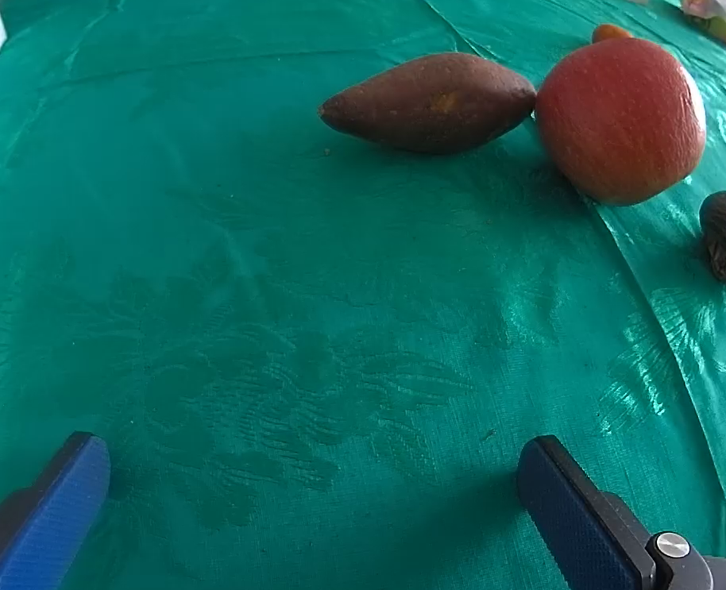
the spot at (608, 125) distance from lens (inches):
5.7
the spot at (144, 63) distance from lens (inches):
9.0
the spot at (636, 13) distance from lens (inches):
15.1
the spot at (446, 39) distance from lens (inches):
10.3
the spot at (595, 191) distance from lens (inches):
6.5
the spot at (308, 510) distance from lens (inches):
4.1
